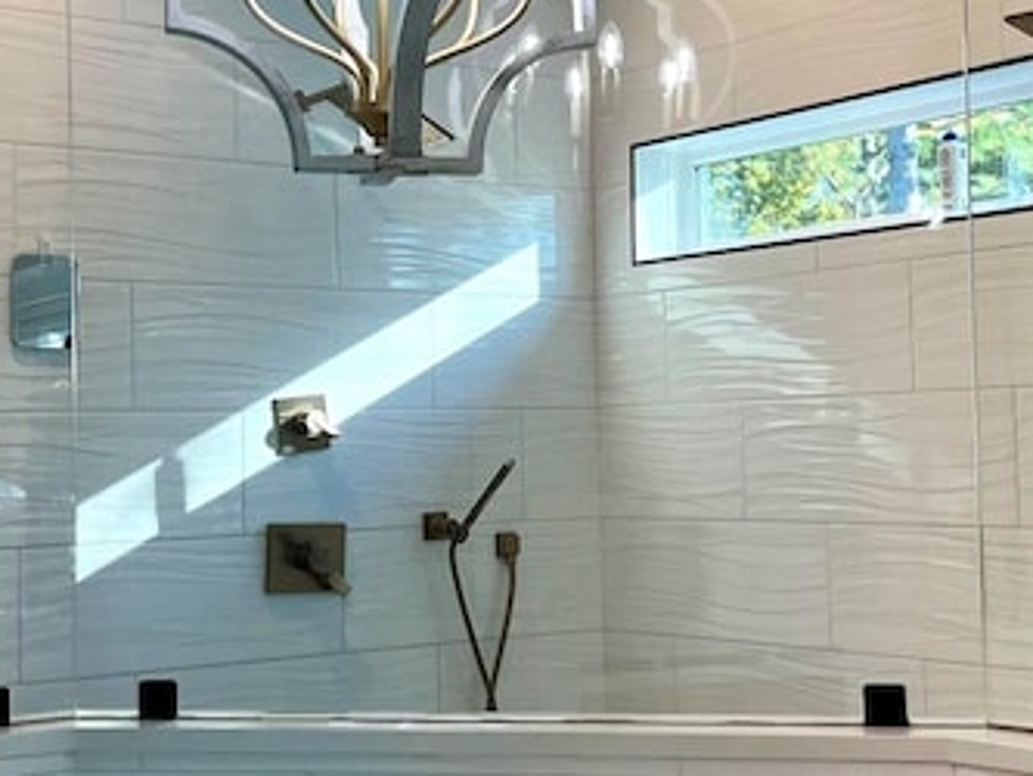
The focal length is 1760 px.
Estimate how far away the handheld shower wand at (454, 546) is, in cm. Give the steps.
Opposite edges: (480, 489), (498, 712)
True size ≈ 29.1 cm
Size in pixels = √((498 − 480)² + (712 − 489)²) = 224 px
Distance from the camera = focal length × true size / size in pixels = 1760 × 29.1 / 224 = 228.6 cm
